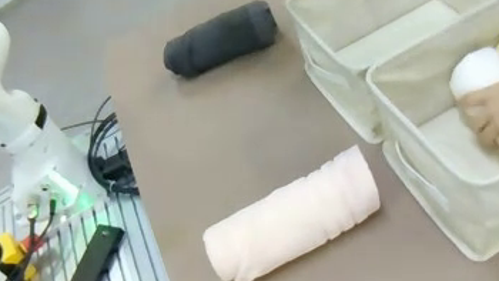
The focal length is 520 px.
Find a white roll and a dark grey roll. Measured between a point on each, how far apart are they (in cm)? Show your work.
White roll: pixel (308, 213), depth: about 59.2 cm
Dark grey roll: pixel (241, 32), depth: about 87.5 cm
Offset in the image plane: about 30.0 cm
Depth offset = 87.5 - 59.2 = 28.3 cm
Distance = sqrt(offset in the image plane^2 + depth offset^2) = sqrt(30.0^2 + 28.3^2) = 41.2 cm
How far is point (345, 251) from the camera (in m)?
0.621
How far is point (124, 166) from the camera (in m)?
1.010
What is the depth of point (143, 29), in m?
1.090
